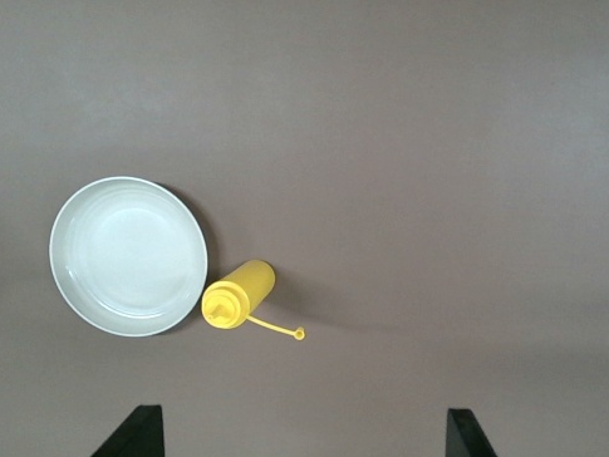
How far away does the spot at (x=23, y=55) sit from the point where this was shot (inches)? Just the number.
24.4
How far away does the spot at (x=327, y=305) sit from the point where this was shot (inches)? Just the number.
23.7
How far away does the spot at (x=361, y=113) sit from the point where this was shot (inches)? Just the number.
22.6
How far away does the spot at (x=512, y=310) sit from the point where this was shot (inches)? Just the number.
22.6
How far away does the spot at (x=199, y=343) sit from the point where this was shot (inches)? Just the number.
24.9
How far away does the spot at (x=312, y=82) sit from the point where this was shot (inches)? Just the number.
22.7
